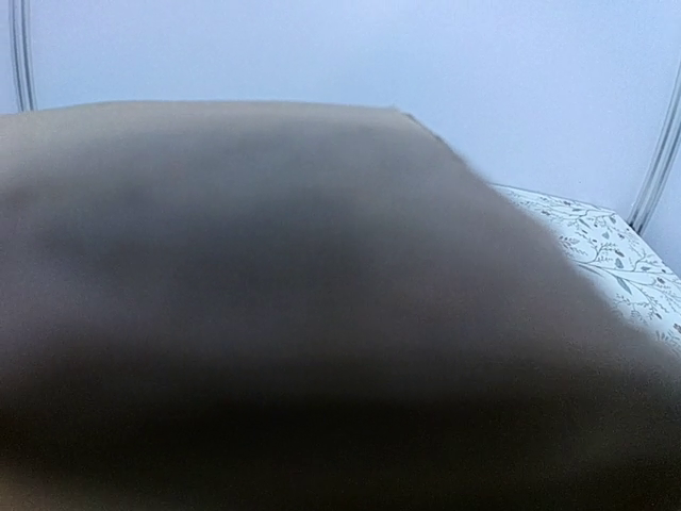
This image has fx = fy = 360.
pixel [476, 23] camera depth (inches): 16.3
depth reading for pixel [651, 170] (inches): 18.9
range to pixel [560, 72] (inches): 17.0
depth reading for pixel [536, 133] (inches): 19.4
